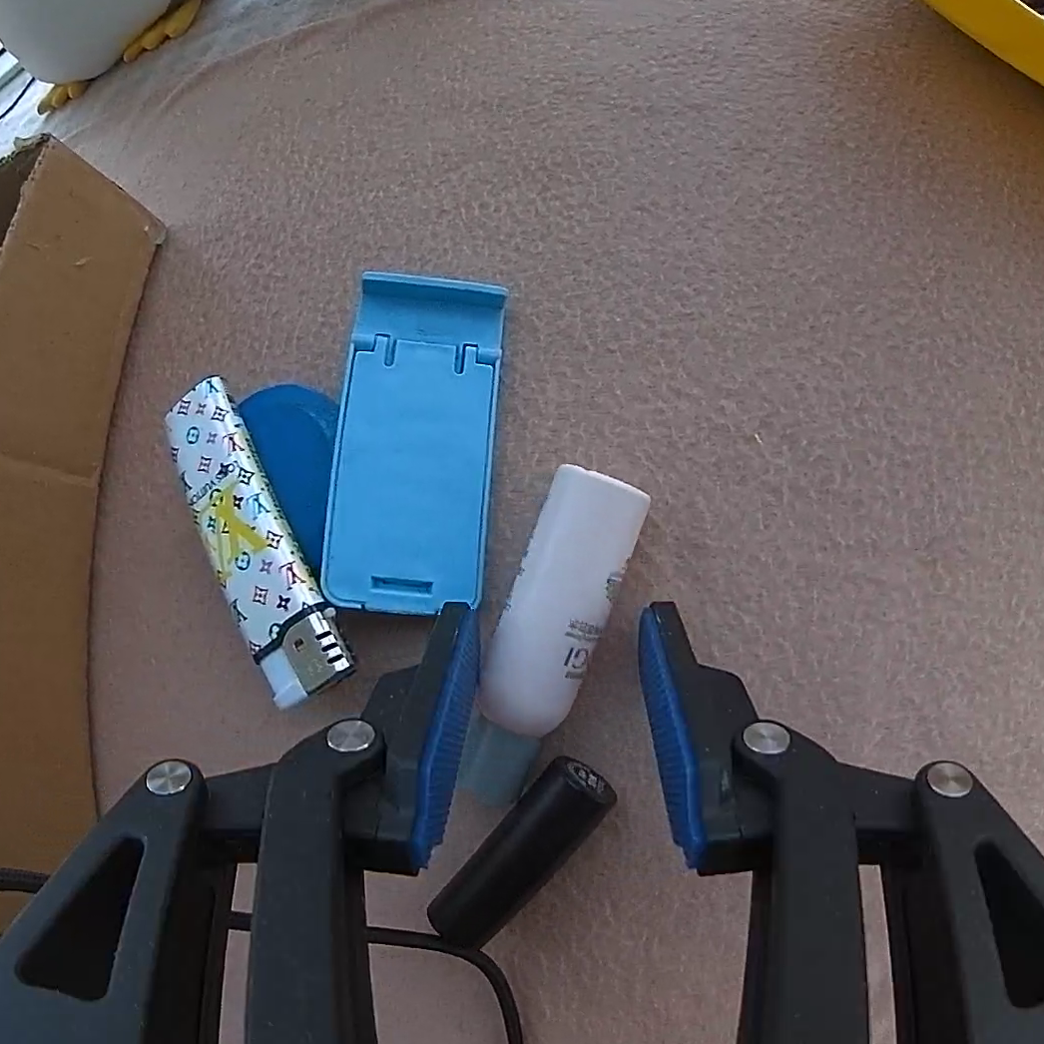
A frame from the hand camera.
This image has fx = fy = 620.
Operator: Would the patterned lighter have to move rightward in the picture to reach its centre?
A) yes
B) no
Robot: A)
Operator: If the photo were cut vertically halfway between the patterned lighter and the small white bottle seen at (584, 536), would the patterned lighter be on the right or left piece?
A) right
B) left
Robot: B)
